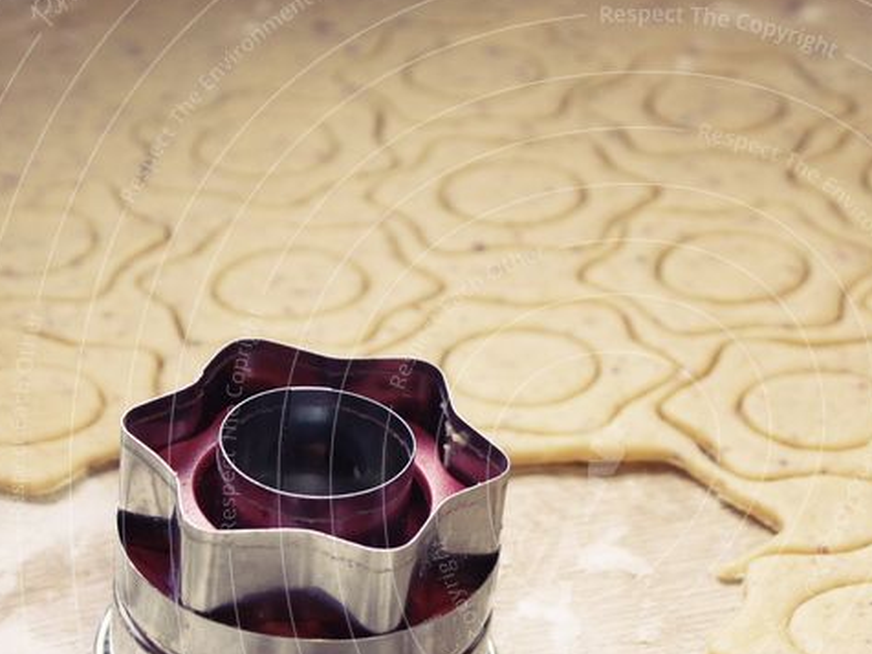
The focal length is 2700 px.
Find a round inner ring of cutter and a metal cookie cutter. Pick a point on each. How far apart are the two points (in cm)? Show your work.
Round inner ring of cutter: at (316, 442), depth ≈ 33.3 cm
Metal cookie cutter: at (305, 570), depth ≈ 31.0 cm
Difference across the image ≈ 1.5 cm
Depth difference = 33.3 - 31.0 = 2.3 cm
Distance = √(difference across the image² + depth difference²) = √(1.5² + 2.3²) = 2.7 cm
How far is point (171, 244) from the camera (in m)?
0.432
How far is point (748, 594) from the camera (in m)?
0.357
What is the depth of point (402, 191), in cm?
45.2
